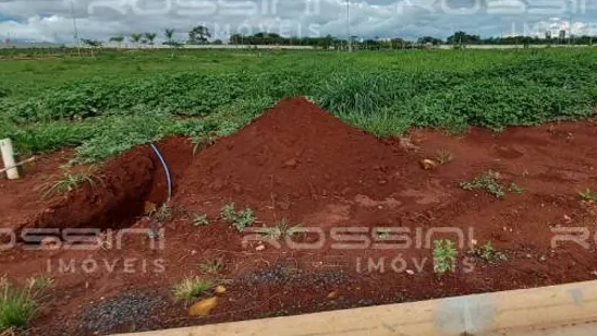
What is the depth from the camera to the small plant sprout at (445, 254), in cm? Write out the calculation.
Edges: (444, 239), (444, 273)
Physical span parallel to the image plane ≈ 21.0 cm
Apparent span = 273 - 239 = 34 px
Focal length ≈ 480 px
Depth = focal length · physical span / apparent span = 480 · 21.0 / 34 = 296.5 cm
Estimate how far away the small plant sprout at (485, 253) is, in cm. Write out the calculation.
Edges: (472, 246), (507, 260)
Physical span parallel to the image plane ≈ 23.3 cm
Apparent span = √((507 - 472)² + (260 - 246)²) = 38 px
Depth = focal length · physical span / apparent span = 480 · 23.3 / 38 = 294.3 cm
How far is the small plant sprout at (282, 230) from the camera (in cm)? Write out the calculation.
Edges: (273, 237), (298, 223)
Physical span parallel to the image plane ≈ 19.8 cm
Apparent span = √((298 - 273)² + (237 - 223)²) = 29 px
Depth = focal length · physical span / apparent span = 480 · 19.8 / 29 = 327.7 cm
